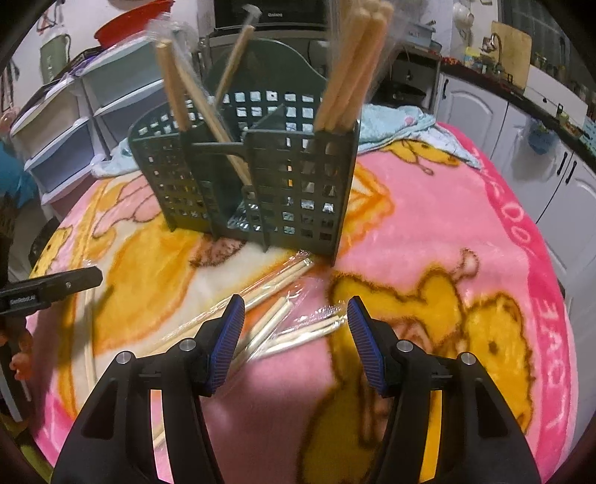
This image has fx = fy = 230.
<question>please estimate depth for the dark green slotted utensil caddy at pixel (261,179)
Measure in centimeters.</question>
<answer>Estimated at 14.0 centimeters.</answer>
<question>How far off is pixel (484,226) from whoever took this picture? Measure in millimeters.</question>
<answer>About 203 millimeters from the camera.</answer>
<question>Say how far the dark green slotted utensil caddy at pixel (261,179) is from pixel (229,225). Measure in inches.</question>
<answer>It comes to 2.7 inches.</answer>
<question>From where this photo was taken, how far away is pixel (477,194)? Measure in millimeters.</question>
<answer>240 millimeters, roughly.</answer>
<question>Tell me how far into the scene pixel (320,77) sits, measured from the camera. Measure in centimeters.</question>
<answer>Roughly 13.8 centimeters.</answer>
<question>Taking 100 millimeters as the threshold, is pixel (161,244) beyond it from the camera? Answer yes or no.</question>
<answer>Yes.</answer>
